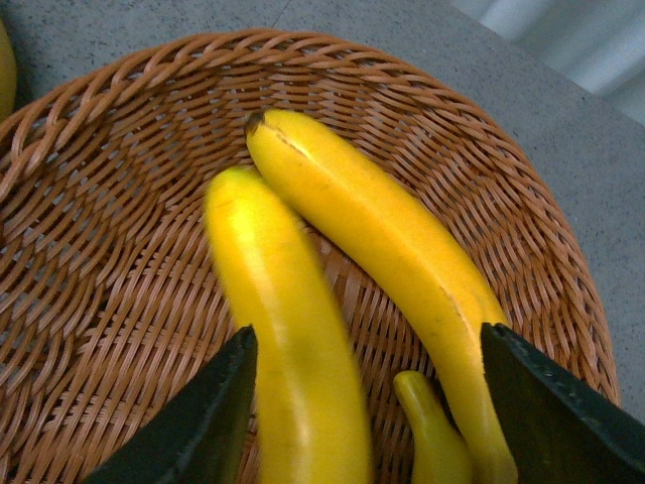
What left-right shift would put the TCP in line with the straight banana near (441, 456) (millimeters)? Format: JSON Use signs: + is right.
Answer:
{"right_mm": 42}
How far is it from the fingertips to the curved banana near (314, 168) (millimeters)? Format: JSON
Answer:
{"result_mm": 99}
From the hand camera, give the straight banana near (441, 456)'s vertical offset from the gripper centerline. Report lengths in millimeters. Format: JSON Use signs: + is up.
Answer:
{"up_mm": -92}
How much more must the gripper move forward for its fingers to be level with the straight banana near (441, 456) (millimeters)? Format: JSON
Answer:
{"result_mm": 26}
